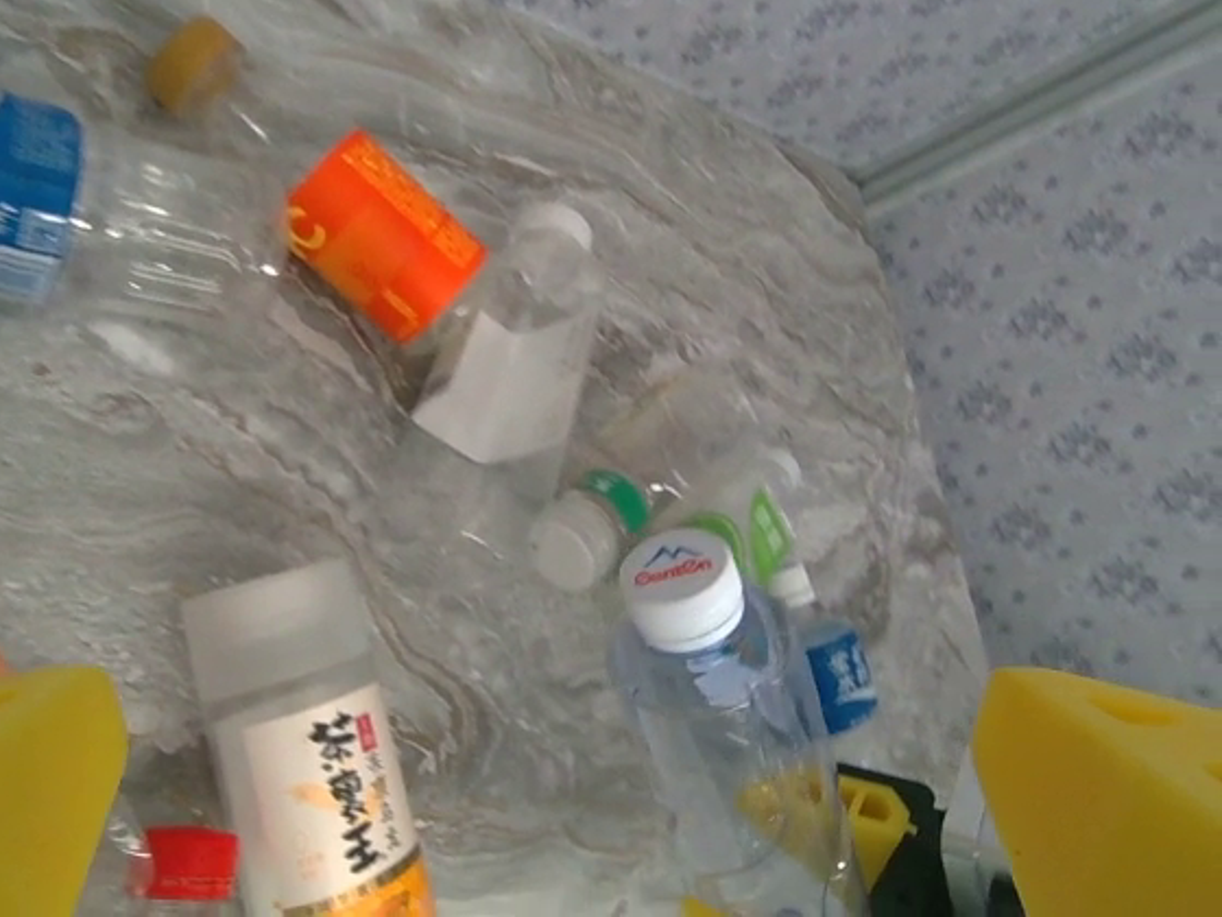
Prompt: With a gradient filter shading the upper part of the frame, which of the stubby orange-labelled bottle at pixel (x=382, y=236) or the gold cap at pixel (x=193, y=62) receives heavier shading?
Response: the gold cap

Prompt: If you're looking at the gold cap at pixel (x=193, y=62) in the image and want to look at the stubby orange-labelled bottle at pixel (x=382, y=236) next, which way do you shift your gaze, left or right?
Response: right

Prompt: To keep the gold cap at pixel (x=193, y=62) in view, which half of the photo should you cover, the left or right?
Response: right

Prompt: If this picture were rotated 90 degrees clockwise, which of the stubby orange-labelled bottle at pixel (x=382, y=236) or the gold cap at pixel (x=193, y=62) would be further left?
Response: the stubby orange-labelled bottle

